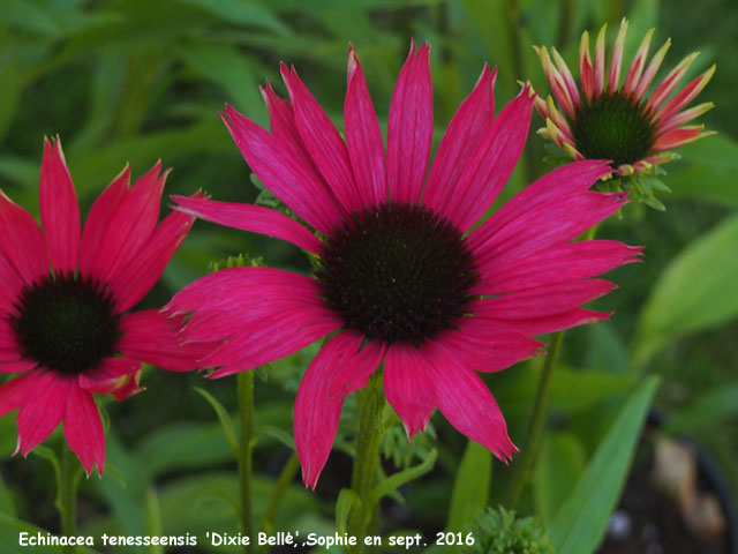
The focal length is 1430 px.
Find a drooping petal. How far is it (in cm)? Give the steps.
Pixel: (254, 316)
Edge pixels: (171, 312), (334, 314)
Apparent span = sqrt((334 - 171)^2 + (314 - 312)^2) = 163 px
Actual span ≈ 2.7 cm
Distance = focal length * actual span / apparent span = 1430 * 2.7 / 163 = 23.7 cm
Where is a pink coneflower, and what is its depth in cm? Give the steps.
Pixel: (403, 256)
Edge pixels: (174, 298), (620, 204)
Apparent span = sqrt((620 - 174)^2 + (298 - 204)^2) = 456 px
Actual span ≈ 8.1 cm
Distance = focal length * actual span / apparent span = 1430 * 8.1 / 456 = 25.4 cm
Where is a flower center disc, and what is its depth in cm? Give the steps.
Pixel: (397, 272)
Edge pixels: (321, 260), (474, 284)
Apparent span = sqrt((474 - 321)^2 + (284 - 260)^2) = 155 px
Actual span ≈ 2.8 cm
Distance = focal length * actual span / apparent span = 1430 * 2.8 / 155 = 25.8 cm
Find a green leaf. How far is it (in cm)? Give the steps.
Pixel: (471, 486)
Edge pixels: (457, 531), (481, 444)
Apparent span = sqrt((481 - 457)^2 + (531 - 444)^2) = 90 px
Actual span ≈ 1.9 cm
Distance = focal length * actual span / apparent span = 1430 * 1.9 / 90 = 30.2 cm
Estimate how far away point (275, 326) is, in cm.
24.0
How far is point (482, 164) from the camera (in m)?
0.26
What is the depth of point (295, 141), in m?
0.26
